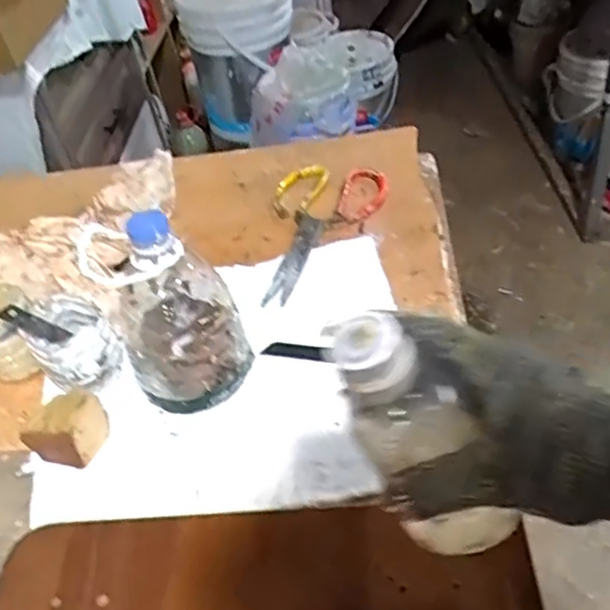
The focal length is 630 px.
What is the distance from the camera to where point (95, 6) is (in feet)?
4.414

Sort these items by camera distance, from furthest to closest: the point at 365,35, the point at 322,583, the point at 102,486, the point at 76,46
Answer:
the point at 365,35
the point at 76,46
the point at 102,486
the point at 322,583

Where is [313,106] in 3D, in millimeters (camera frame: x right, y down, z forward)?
(19, -427, 1363)

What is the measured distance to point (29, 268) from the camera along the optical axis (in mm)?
609

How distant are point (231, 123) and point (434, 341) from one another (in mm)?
1443

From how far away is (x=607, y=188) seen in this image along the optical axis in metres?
1.754

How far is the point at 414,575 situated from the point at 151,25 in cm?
205.5

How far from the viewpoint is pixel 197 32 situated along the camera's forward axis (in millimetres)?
1478

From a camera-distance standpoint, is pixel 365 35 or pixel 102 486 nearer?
pixel 102 486

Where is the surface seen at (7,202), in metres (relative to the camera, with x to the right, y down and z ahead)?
(-0.375, -0.129, 0.800)

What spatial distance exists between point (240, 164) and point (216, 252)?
0.161 meters

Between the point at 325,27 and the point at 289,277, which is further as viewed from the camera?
the point at 325,27

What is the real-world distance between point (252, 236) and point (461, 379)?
460 millimetres

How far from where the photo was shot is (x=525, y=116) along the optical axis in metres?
2.043

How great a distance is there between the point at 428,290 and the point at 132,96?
1.287 meters

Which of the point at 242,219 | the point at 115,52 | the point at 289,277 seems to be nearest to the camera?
the point at 289,277

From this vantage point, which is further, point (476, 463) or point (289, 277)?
point (289, 277)

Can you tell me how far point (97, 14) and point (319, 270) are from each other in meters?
1.036

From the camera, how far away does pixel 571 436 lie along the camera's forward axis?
262mm

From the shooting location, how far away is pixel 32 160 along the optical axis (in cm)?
119.3

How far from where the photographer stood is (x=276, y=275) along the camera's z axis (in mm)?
636

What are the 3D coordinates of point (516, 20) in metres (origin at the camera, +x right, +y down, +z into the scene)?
(0.660, -0.887, 1.974)

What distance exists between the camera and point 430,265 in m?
0.612
